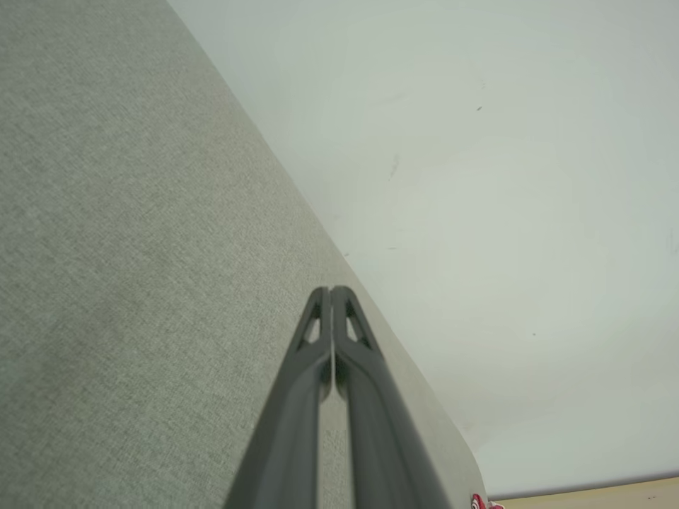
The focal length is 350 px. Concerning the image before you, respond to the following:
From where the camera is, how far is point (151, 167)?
20.1 cm

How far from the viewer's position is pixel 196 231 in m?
0.211

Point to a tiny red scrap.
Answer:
(479, 502)

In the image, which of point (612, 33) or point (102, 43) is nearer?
point (102, 43)

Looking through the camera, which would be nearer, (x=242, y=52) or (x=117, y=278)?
(x=117, y=278)

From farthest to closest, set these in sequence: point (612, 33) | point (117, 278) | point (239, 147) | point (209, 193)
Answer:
point (612, 33) → point (239, 147) → point (209, 193) → point (117, 278)

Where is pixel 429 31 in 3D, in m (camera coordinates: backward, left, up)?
(-0.484, -0.126, 0.313)

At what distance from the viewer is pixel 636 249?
0.585 m

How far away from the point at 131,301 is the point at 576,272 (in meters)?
0.693

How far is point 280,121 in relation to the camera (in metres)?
0.590

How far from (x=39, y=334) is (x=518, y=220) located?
604 millimetres

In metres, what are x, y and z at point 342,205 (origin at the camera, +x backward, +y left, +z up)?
(-0.596, -0.004, 0.083)

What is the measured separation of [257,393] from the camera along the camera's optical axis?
20.3 cm

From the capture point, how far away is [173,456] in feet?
0.488

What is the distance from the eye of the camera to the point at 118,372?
0.141m

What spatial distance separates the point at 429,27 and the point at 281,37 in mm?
217

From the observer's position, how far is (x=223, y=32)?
51.3 centimetres

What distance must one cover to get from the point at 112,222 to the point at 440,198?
491mm
